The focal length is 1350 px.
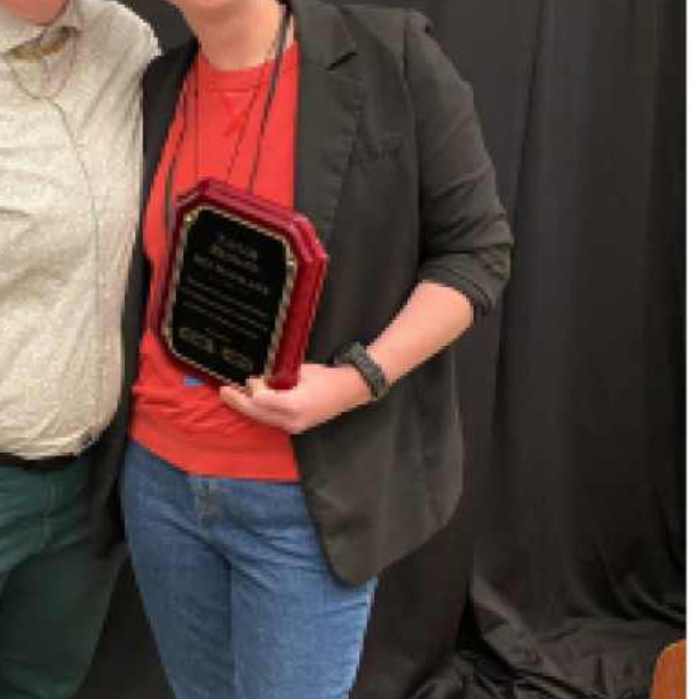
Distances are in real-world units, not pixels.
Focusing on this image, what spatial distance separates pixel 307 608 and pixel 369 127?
54cm

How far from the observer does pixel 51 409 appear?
5.16 feet

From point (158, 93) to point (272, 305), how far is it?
0.35 meters

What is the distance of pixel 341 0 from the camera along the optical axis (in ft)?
7.43

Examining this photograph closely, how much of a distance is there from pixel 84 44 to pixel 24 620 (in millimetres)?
776

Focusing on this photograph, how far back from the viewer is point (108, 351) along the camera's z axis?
1602 millimetres

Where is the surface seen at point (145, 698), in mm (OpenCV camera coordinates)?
(-353, 600, 2321)

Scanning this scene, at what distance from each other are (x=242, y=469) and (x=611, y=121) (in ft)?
5.15

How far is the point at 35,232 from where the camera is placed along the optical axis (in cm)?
150

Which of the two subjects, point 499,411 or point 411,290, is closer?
point 411,290

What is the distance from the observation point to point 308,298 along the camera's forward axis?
1413 mm

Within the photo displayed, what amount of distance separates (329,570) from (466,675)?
1315 mm

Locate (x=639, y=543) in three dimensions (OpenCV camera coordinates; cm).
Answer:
(65, 43, 311)

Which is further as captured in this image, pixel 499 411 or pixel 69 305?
pixel 499 411

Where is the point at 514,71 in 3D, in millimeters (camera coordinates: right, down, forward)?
(302, -512, 2503)

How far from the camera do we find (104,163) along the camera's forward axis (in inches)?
61.1

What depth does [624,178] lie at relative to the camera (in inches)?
113

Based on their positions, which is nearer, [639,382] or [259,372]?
[259,372]

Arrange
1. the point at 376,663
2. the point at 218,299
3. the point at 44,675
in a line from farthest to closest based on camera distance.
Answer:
the point at 376,663 > the point at 44,675 > the point at 218,299

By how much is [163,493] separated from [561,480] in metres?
1.52

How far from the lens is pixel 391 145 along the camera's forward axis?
1.47 meters

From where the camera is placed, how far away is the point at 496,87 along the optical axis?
2.49m

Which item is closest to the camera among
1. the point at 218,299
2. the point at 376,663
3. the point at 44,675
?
the point at 218,299
